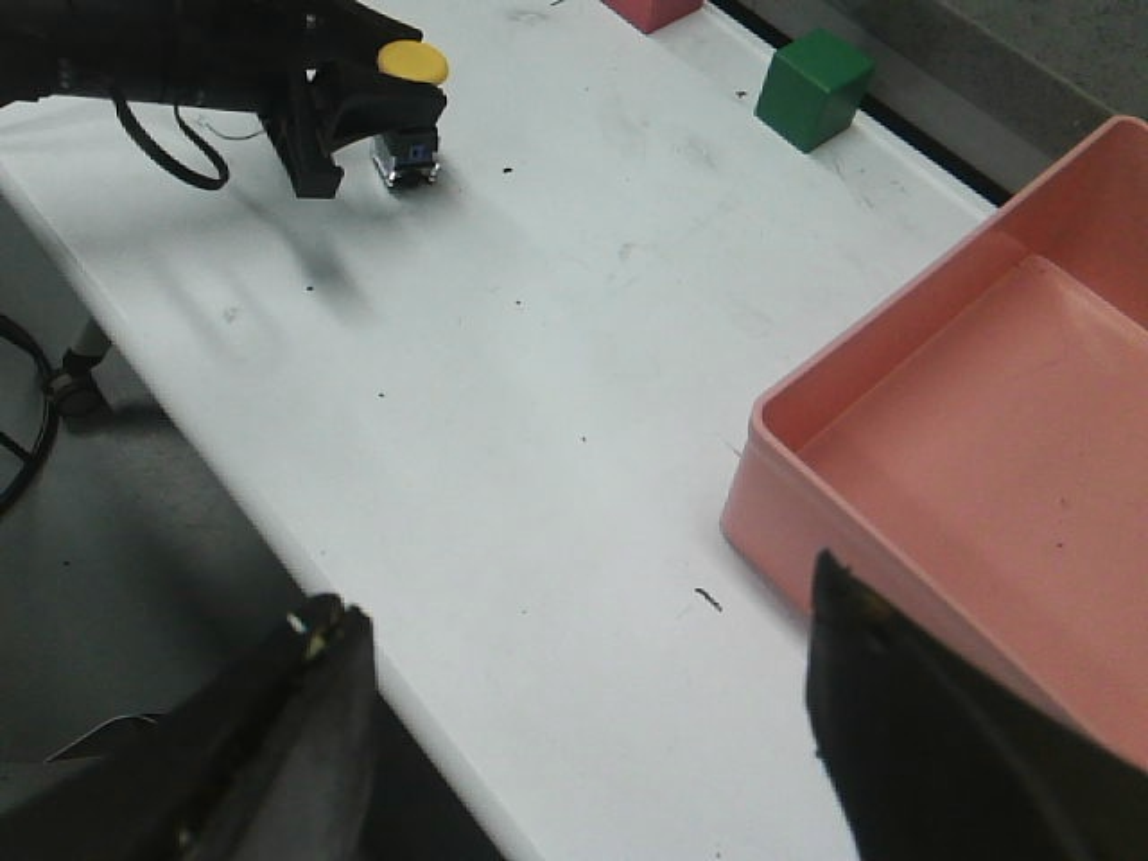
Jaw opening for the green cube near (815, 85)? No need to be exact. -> about 6 cm
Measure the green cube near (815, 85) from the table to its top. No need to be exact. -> about 5 cm
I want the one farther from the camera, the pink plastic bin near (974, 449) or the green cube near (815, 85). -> the green cube
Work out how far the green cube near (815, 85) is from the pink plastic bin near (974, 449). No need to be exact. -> about 24 cm
